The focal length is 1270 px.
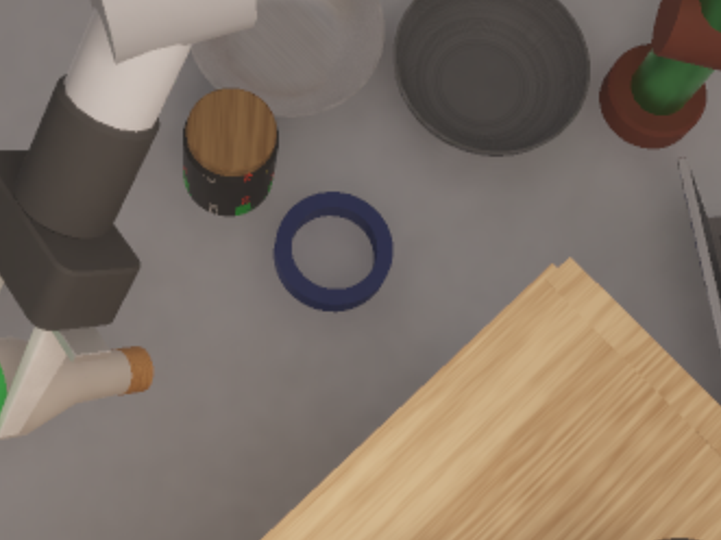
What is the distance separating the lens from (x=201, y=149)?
1.037 metres

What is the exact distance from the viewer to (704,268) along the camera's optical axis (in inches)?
38.94

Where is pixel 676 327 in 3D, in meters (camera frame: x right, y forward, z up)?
(0.287, 1.159, -0.053)

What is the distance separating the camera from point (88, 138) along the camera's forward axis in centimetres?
61.0

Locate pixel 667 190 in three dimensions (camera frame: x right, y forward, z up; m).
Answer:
(0.287, 1.199, 0.074)

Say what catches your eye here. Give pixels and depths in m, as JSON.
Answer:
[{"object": "jar", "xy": [229, 151], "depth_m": 1.039}]

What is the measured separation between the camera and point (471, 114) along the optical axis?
3.911 ft

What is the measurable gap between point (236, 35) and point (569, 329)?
26.84 inches

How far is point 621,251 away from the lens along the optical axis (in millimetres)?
1175

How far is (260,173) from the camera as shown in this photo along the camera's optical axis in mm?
1058

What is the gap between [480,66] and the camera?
1.208 m

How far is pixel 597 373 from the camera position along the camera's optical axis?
580mm
